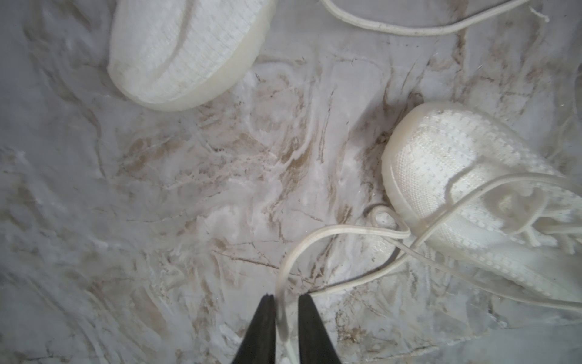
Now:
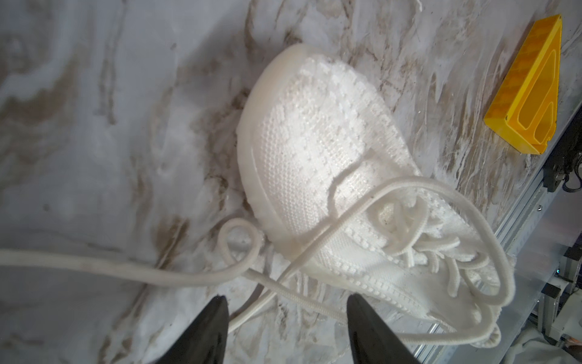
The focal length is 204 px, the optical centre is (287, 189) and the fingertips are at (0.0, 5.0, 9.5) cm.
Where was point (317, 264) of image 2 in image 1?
[439, 238]
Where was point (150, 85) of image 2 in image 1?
[337, 143]
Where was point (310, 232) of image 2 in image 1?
[432, 214]
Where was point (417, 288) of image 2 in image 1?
[560, 273]
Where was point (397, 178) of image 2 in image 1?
[506, 175]
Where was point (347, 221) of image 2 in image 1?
[461, 206]
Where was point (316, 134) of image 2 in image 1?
[432, 154]
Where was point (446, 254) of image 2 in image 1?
[580, 237]
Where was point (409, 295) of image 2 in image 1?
[550, 279]
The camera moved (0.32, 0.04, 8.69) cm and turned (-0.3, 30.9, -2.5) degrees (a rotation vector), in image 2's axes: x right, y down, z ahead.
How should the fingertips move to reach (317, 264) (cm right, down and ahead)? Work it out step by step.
Same point in image 1: (439, 238)
Lens distortion: small
Without the rotation = (439, 238) rotated by (0.3, -30.9, 2.5) degrees = (306, 231)
Parallax in y = 231 − 264 = -33 px
Pixels from centre = 231 − 189 = 42 px
Depth = (focal length × move down − pixels from centre × move ahead) / parallax = (204 × 0.04 − 42 × 8.69) / (-33) = (8.16 − 364.98) / (-33) = -356.82 / (-33) = 10.8 cm
Right of the camera ≈ 1.6 cm
Down from the camera ≈ 3.7 cm
Offset = (right, down, depth) − fingertips = (1.6, 3.7, 10.8) − (0.0, 5.0, 9.5) = (1.6, -1.3, 1.3) cm
Between the fingers? no
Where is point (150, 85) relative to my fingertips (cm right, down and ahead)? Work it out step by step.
Same point in image 1: (337, 143)
Lens distortion: small
Without the rotation = (337, 143) rotated by (0.3, -30.9, 2.5) degrees = (226, 141)
Parallax in x = 226 − 150 = 76 px
Pixels from centre = 226 − 287 = -61 px
Depth = (focal length × move right − pixels from centre × move ahead) / parallax = (204 × 0.32 − (-61) × 8.69) / 76 = (65.28 − (-530.09)) / 76 = 595.37 / 76 = 7.8 cm
Right of the camera ≈ -5.2 cm
Down from the camera ≈ -3.7 cm
Offset = (right, down, depth) − fingertips = (-5.2, -3.7, 7.8) − (0.0, 5.0, 9.5) = (-5.2, -8.7, -1.7) cm
Between the fingers? no
